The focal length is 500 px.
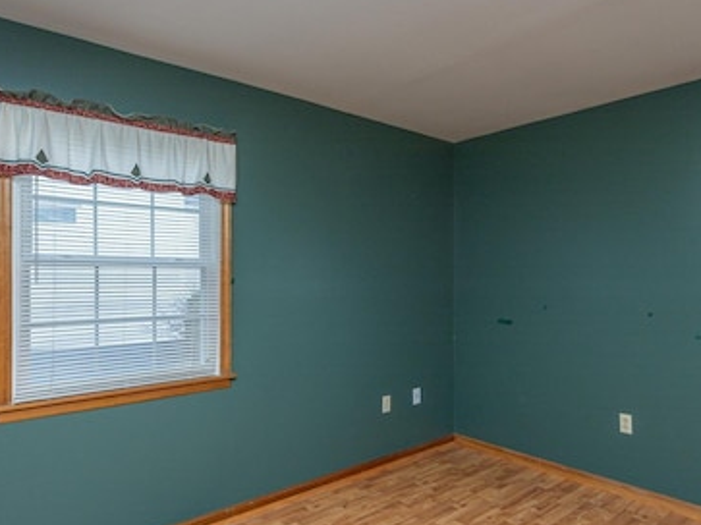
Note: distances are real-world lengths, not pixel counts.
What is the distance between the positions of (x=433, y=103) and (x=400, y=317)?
1.47m

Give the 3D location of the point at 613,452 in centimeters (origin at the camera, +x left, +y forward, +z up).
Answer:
(-163, 291, -118)

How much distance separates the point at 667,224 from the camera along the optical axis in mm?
2755

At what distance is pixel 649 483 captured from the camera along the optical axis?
2727mm

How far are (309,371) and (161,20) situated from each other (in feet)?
6.50

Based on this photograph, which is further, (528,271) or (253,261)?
(528,271)

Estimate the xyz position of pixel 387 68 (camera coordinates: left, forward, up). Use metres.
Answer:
(-0.21, 2.70, 1.00)

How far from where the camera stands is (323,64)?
8.78 ft

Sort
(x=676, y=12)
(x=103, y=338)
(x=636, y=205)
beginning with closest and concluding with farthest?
1. (x=676, y=12)
2. (x=103, y=338)
3. (x=636, y=205)

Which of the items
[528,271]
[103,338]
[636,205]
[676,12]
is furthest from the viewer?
[528,271]

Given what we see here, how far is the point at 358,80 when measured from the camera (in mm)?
2865

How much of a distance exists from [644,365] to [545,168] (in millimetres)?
1435

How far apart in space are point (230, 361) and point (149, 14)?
168cm

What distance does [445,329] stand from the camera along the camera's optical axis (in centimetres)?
392

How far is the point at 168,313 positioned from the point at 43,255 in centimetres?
61

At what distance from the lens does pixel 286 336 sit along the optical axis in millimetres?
3049

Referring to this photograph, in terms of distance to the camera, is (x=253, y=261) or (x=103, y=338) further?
(x=253, y=261)

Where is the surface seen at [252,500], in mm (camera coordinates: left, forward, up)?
(544, 2826, -1357)

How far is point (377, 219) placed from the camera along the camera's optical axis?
3526mm

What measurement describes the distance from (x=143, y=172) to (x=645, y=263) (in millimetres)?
2779

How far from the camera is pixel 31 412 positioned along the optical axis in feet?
7.38

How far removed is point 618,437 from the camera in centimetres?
289

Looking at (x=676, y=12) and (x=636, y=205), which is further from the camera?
(x=636, y=205)
